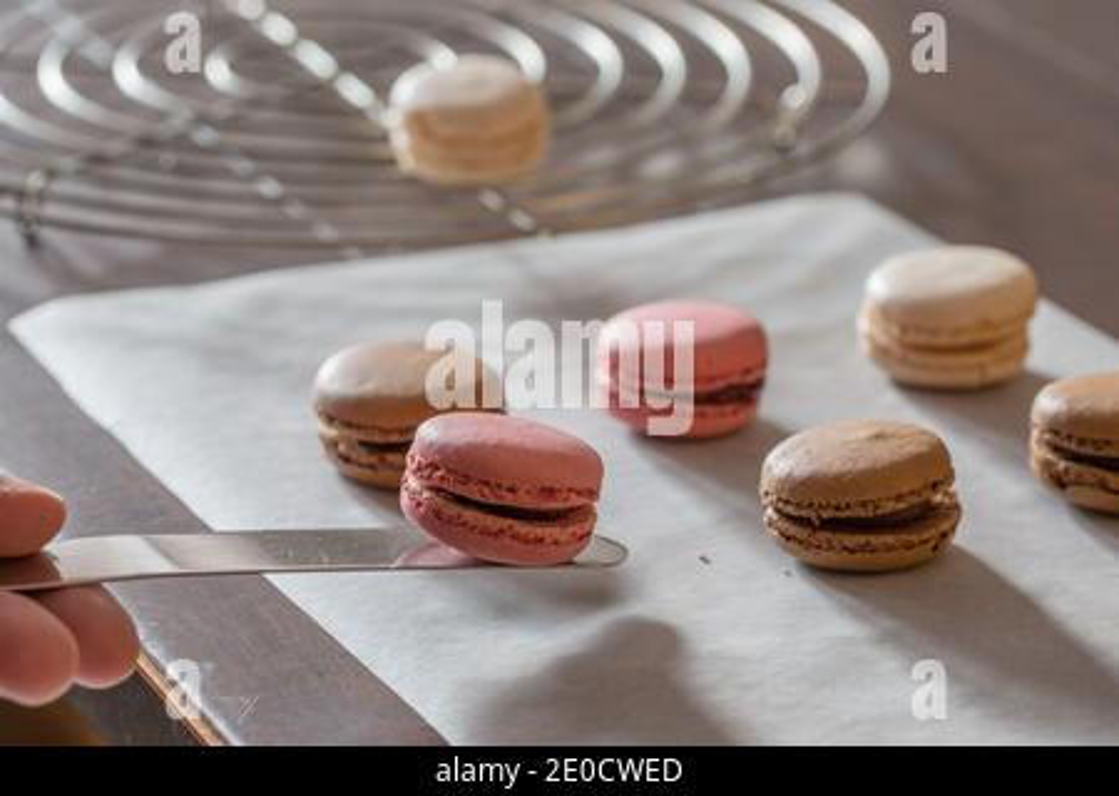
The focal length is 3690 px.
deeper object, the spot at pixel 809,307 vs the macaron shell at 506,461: the spot at pixel 809,307
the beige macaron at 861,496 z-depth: 85.6 cm
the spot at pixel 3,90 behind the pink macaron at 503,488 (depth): 36.5 cm
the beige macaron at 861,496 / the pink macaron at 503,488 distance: 8.5 cm
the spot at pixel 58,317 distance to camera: 101.0 cm
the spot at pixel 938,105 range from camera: 120.3 cm
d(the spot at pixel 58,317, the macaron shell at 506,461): 21.7 cm
